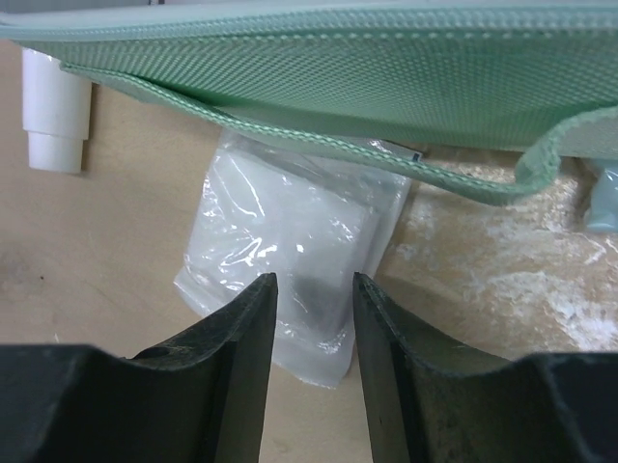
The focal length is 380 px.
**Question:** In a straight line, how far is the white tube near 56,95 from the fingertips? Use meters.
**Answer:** The fingertips are 0.174 m from the white tube near 56,95.

